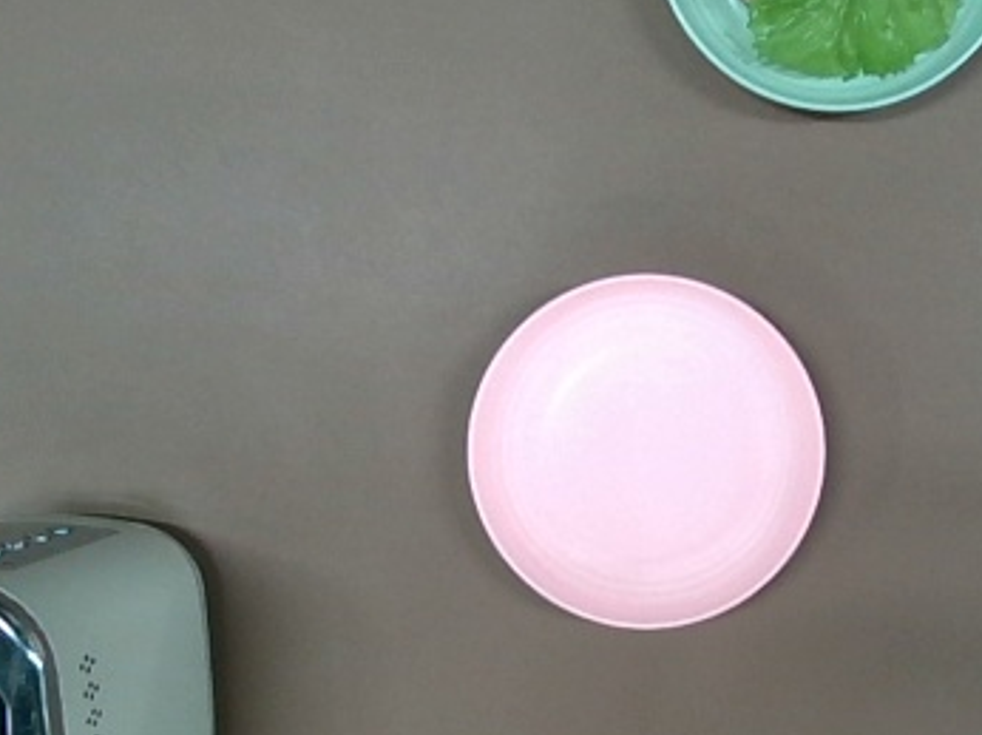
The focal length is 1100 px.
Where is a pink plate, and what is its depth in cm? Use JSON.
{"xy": [645, 449], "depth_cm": 63.4}
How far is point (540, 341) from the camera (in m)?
0.62
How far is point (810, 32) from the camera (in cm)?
58.5
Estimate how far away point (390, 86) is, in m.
0.61
